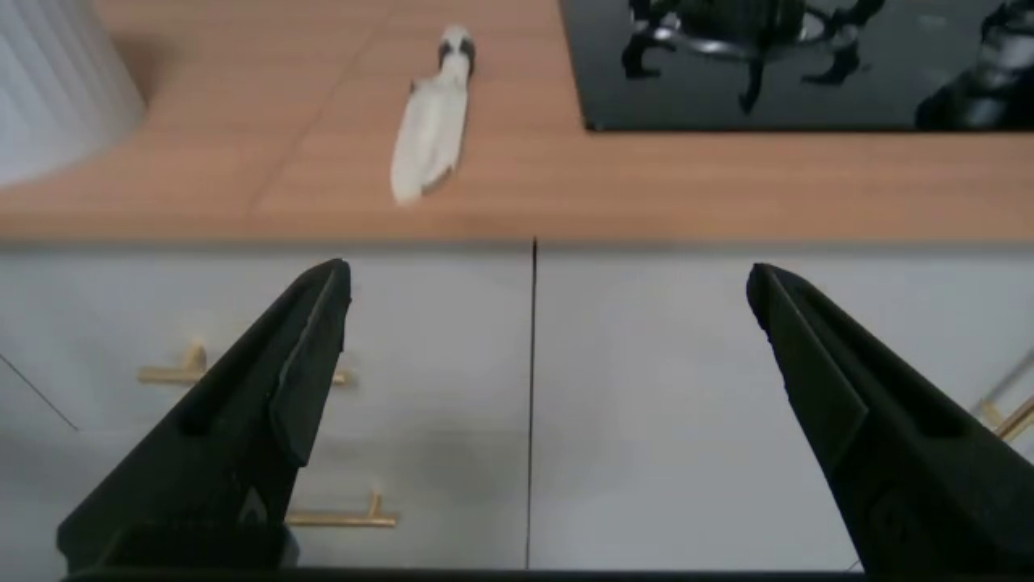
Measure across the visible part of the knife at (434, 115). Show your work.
Physical size ≈ 3.8 cm
Edges: (405, 110), (463, 121)
Size in the image = √((463 − 405)² + (121 − 110)²) = 59 px
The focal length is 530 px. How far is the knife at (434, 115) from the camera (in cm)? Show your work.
Distance from the camera = focal length × physical size / size in the image = 530 × 3.8 / 59 = 34.1 cm
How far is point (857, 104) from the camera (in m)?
0.366
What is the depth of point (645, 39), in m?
0.446
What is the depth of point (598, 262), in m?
0.319
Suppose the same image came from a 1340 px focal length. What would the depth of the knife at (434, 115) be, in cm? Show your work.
Distance from the camera = focal length × physical size / size in the image = 1340 × 3.8 / 59 = 86.3 cm
